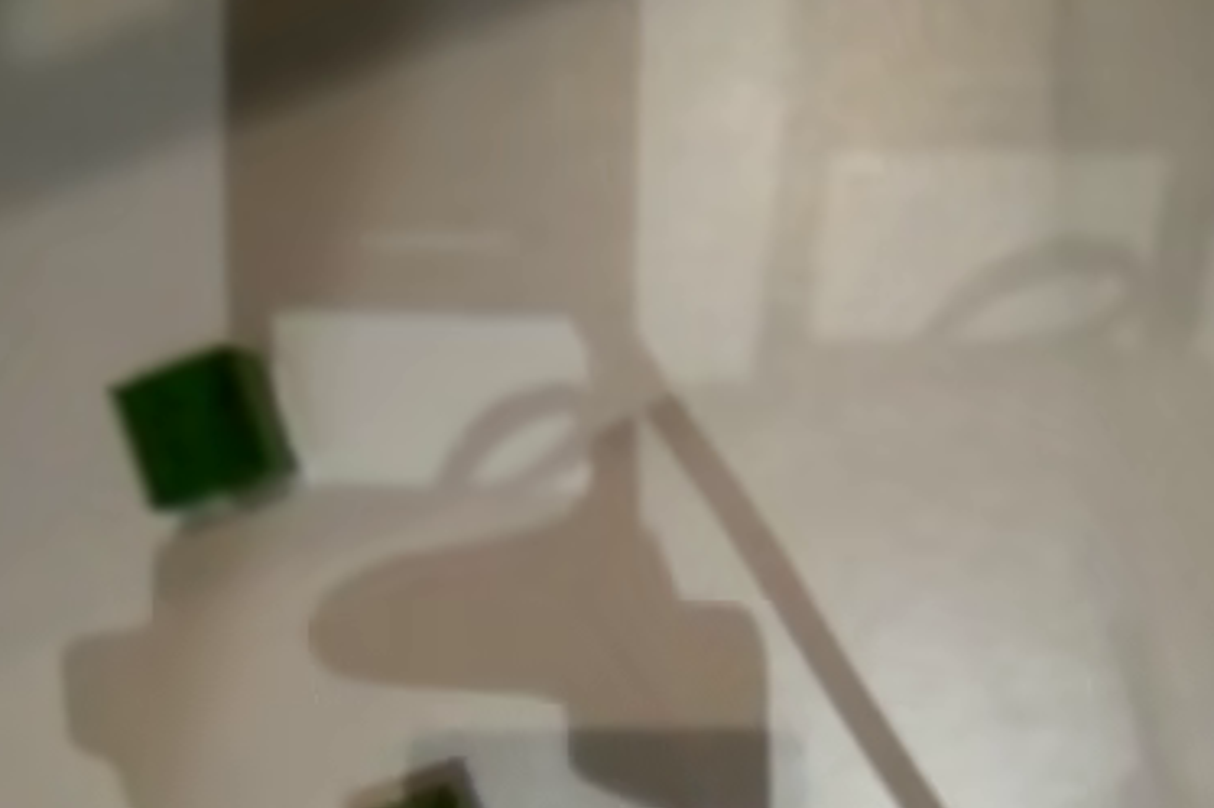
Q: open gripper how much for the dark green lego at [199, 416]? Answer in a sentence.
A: Width-wise, the dark green lego at [199, 416] comes in at 18 millimetres.
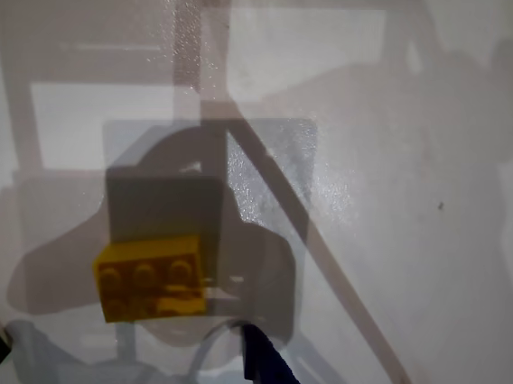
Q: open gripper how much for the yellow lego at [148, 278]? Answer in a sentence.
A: Width-wise, the yellow lego at [148, 278] comes in at 28 millimetres.
